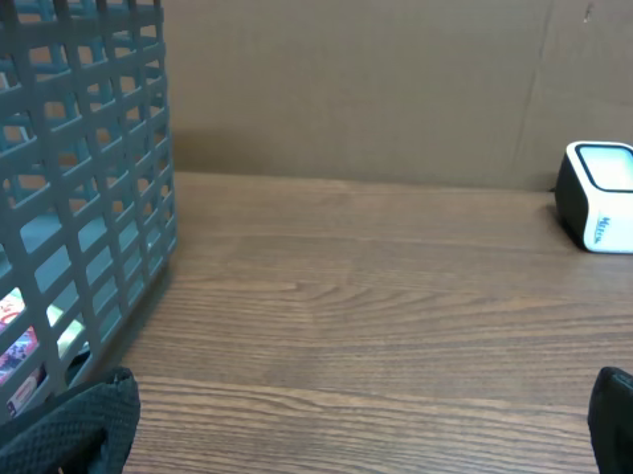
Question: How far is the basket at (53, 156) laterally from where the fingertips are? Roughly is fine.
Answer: My estimate is 136 millimetres to the left.

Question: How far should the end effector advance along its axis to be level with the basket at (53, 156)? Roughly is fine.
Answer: Around 118 millimetres to go.

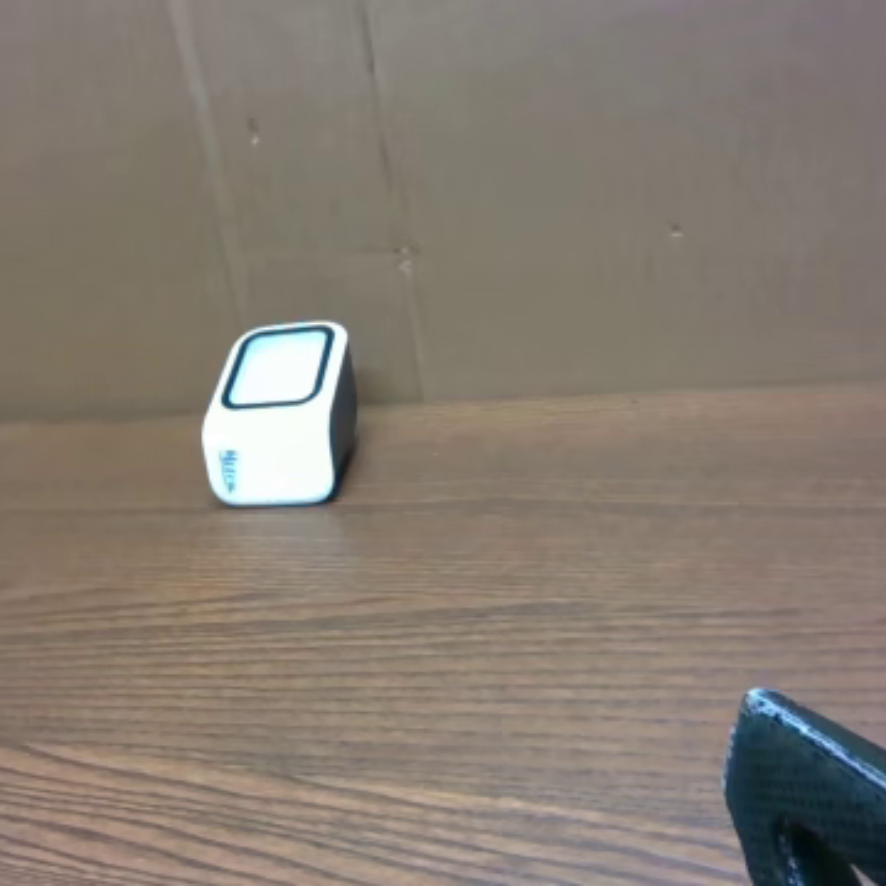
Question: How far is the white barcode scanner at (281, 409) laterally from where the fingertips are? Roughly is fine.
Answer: My estimate is 39 millimetres to the left.

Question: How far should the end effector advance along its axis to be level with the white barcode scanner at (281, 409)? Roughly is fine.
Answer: Around 413 millimetres to go.

